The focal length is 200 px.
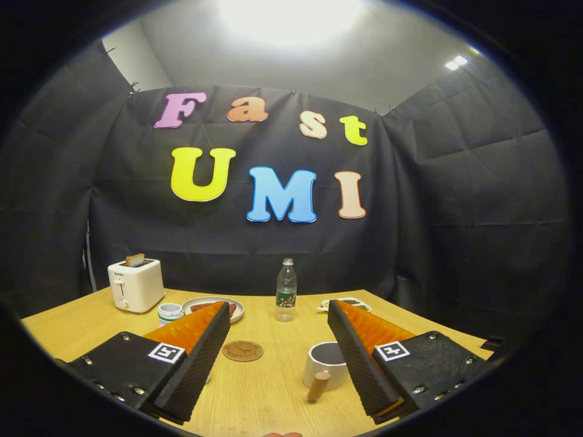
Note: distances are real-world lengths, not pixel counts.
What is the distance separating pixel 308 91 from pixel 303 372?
1574 millimetres

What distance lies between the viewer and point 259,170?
36.93 inches

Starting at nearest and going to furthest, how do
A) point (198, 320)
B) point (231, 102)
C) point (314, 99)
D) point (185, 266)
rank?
1. point (198, 320)
2. point (185, 266)
3. point (231, 102)
4. point (314, 99)

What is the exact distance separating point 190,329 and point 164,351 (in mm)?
34

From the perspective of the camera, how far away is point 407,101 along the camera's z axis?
36.41 inches

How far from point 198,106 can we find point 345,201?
104.9 centimetres

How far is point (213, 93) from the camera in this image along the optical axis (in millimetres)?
903

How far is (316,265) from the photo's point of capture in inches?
37.97

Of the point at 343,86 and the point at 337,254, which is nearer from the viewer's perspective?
the point at 337,254

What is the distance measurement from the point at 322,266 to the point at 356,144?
0.852 meters

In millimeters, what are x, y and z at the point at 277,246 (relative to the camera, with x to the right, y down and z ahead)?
(-66, 152, 923)

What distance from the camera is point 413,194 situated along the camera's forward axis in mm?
974

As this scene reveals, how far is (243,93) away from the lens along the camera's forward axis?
0.958 meters

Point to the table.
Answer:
(265, 394)

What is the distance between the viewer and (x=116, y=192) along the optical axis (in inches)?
27.89

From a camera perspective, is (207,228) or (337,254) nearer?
(207,228)

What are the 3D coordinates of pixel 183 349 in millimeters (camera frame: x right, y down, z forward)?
(-51, 71, 63)

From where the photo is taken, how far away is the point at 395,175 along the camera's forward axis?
1.091 metres
